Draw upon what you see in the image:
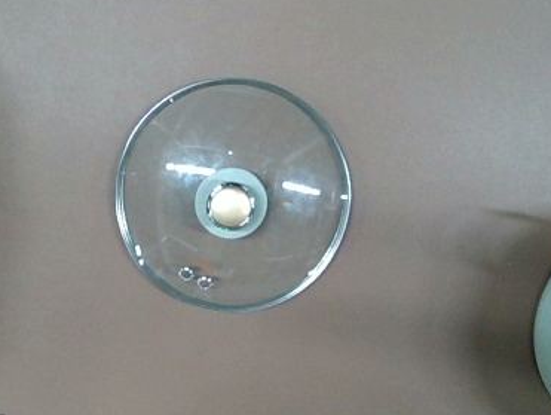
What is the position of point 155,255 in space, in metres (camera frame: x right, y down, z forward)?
(-0.127, 0.050, 0.597)

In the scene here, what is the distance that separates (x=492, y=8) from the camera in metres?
0.591

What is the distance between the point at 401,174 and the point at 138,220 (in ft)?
0.899

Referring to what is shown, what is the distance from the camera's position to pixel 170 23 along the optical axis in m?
0.570

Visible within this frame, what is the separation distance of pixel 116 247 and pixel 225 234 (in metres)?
0.124

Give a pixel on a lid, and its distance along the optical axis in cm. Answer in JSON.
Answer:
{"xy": [233, 194], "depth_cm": 53.5}

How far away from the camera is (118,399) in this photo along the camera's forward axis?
613mm

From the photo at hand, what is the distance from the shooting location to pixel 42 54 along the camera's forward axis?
22.21 inches

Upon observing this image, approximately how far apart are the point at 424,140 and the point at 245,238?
0.673 feet

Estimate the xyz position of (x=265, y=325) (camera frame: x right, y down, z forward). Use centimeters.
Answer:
(-1.2, 12.6, 61.4)

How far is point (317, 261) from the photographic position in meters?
0.607

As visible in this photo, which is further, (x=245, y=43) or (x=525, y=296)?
(x=525, y=296)

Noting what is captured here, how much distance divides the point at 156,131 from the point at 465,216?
32.8cm

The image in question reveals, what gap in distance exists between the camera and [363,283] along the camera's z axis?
615 mm

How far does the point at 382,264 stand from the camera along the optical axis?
61.4 cm

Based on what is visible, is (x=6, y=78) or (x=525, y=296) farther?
(x=525, y=296)

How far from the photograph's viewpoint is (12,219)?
582 mm
